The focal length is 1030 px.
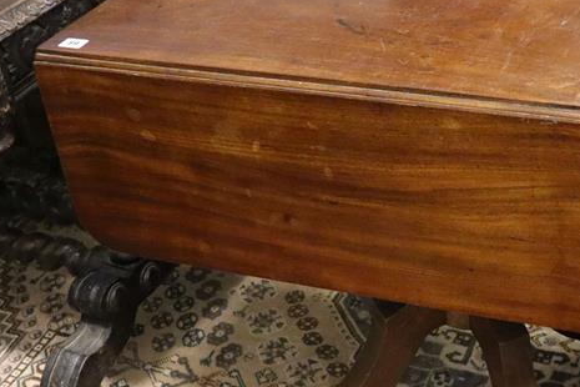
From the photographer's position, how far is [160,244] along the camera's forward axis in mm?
1306

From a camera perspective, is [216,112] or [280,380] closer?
[216,112]

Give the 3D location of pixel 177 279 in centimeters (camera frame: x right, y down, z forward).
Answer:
(-20, 16, 193)

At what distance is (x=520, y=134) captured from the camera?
100 cm

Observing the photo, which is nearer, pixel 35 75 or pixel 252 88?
pixel 252 88

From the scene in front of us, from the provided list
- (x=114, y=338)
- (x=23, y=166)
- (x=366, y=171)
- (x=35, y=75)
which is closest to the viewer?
(x=366, y=171)

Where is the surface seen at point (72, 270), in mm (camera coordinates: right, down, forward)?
(-351, 126, 1733)

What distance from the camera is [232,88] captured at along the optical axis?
1125 millimetres

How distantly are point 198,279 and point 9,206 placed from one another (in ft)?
1.15

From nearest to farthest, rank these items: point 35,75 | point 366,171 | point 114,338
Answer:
1. point 366,171
2. point 35,75
3. point 114,338

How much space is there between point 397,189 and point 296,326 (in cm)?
72

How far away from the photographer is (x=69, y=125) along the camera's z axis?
1270 mm

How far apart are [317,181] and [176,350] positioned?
71 cm

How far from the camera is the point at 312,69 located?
110cm

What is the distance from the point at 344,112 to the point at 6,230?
3.04 ft

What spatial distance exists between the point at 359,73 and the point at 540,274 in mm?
287

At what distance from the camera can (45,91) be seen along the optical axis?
4.13 feet

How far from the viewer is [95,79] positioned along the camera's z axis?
121 cm

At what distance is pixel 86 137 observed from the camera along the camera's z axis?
1.27 metres

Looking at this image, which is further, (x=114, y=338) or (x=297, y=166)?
(x=114, y=338)

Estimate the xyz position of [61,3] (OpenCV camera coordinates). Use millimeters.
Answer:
(-287, -241, 1356)

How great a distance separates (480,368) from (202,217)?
606mm

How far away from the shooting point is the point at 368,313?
1.76 m
